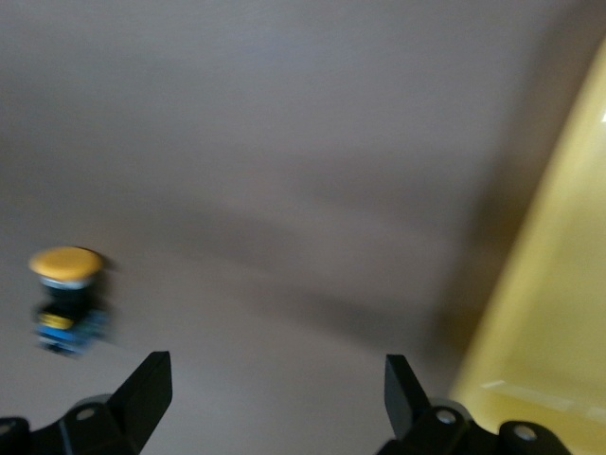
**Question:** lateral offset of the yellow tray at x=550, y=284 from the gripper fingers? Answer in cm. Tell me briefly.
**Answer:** 15.9 cm right, roughly.

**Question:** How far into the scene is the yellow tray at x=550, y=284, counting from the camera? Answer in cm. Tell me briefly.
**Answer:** Somewhere near 21.9 cm.

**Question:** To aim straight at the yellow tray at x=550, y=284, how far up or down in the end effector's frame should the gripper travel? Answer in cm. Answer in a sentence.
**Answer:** I'd say 2.0 cm up.

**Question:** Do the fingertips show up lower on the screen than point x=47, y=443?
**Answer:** No.

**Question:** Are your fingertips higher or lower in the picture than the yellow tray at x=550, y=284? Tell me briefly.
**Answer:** In the picture, the fingertips appear lower than the yellow tray at x=550, y=284.

